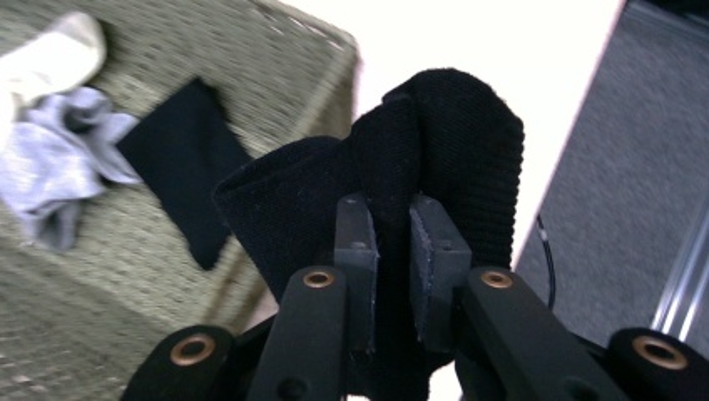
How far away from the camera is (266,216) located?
11.2cm

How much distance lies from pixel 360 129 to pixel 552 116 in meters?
0.259

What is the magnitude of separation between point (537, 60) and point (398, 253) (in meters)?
0.292

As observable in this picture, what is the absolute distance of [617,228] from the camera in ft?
2.940

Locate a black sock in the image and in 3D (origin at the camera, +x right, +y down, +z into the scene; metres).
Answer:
(189, 167), at (-0.124, -0.026, 0.276)

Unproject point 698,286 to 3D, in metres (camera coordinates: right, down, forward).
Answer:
(0.836, 0.206, 0.874)

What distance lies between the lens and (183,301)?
28.0cm

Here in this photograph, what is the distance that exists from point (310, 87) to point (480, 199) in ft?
0.607

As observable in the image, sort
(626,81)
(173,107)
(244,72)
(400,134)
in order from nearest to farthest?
1. (400,134)
2. (173,107)
3. (244,72)
4. (626,81)

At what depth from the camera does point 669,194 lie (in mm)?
907

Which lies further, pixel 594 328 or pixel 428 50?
pixel 594 328

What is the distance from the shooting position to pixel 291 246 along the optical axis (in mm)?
113

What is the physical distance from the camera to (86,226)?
290 mm

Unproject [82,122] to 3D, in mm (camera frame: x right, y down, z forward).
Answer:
(-211, -62, 281)

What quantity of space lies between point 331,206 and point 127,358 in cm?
25.6

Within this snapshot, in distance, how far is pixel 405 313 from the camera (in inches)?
3.86

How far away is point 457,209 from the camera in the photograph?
0.114 metres

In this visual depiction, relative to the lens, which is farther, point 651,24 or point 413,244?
point 651,24
